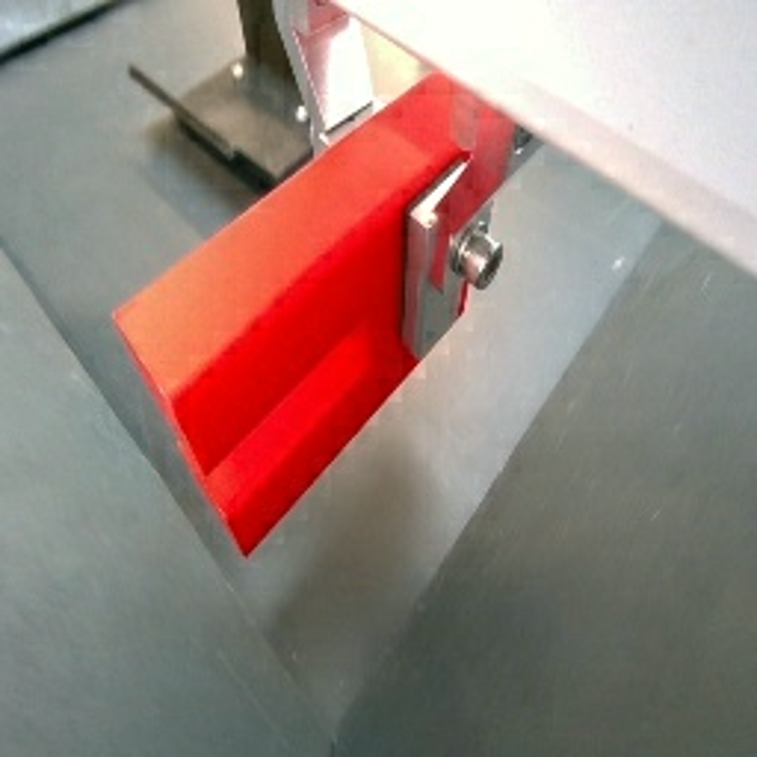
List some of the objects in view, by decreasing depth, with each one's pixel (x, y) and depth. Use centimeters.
- dark metal stand: [252, 116], 34.3 cm
- silver metal bracket: [442, 264], 11.0 cm
- red metal bar: [270, 344], 9.3 cm

